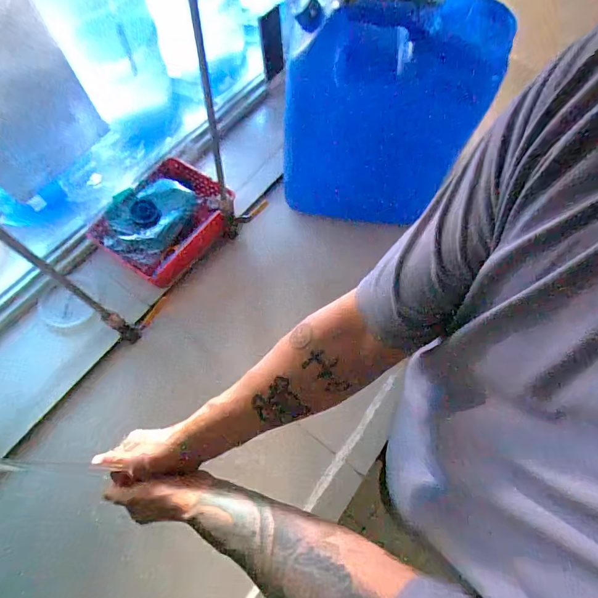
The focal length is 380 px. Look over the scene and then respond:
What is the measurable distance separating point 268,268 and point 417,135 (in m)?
0.411

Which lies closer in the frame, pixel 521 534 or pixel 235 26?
pixel 521 534

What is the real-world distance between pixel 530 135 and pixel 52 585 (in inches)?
36.22

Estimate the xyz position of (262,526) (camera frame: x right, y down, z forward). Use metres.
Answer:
(-0.034, 0.212, 0.354)

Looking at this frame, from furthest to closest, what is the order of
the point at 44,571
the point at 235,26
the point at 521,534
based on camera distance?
the point at 235,26 > the point at 44,571 > the point at 521,534

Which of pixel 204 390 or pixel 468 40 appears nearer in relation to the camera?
pixel 468 40

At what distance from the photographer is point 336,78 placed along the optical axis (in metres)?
0.571

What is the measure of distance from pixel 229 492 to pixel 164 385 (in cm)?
47.4

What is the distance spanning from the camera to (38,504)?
27.79 inches

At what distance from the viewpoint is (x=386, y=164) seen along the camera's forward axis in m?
0.737

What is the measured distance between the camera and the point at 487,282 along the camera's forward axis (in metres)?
0.241

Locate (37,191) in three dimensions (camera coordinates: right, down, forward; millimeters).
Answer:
(-456, -188, 664)

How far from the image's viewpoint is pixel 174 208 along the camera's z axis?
0.824 meters

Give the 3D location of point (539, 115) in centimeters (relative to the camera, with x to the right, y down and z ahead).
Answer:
(13.0, -9.9, 20.5)

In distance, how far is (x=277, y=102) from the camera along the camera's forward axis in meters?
1.043

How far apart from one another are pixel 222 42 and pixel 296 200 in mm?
595

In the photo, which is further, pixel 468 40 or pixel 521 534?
pixel 468 40

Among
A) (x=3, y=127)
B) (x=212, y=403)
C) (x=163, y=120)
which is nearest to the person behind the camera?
(x=212, y=403)

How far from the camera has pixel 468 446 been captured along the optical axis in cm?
29.5

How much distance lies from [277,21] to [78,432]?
3.234ft

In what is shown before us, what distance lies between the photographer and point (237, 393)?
1.338ft

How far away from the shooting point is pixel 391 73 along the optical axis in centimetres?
54.2

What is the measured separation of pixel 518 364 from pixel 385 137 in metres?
0.559
